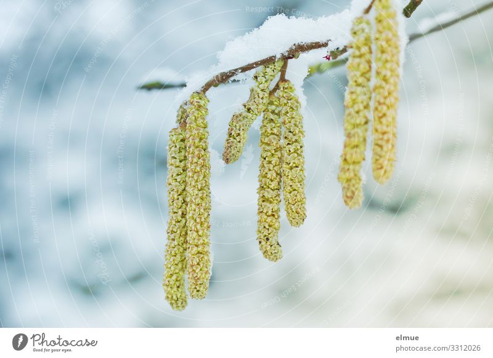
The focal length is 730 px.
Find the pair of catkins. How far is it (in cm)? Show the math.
Position in the image: (272, 154)
Edges: (267, 65), (280, 257)
Size in pixels = sqrt((280 - 267)^2 + (257 - 65)^2) = 192 px
Physical size ≈ 4.7 cm
Depth = focal length * physical size / size in pixels = 730 * 4.7 / 192 = 17.9 cm
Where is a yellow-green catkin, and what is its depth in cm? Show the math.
Position in the image: (198, 197)
Edges: (196, 92), (198, 297)
Size in pixels = sqrt((198 - 196)^2 + (297 - 92)^2) = 205 px
Physical size ≈ 4.9 cm
Depth = focal length * physical size / size in pixels = 730 * 4.9 / 205 = 17.4 cm
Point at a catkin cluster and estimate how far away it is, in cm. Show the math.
Position in the image: (188, 205)
Edges: (183, 308), (192, 94)
Size in pixels = sqrt((192 - 183)^2 + (308 - 94)^2) = 214 px
Physical size ≈ 5.2 cm
Depth = focal length * physical size / size in pixels = 730 * 5.2 / 214 = 17.7 cm
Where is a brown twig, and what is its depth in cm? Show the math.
Position in the image: (262, 62)
Edges: (199, 90), (329, 40)
Size in pixels = sqrt((329 - 199)^2 + (90 - 40)^2) = 139 px
Physical size ≈ 3.5 cm
Depth = focal length * physical size / size in pixels = 730 * 3.5 / 139 = 18.4 cm
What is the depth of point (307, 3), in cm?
20.6
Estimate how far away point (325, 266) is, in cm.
21.7
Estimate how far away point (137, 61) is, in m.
0.21
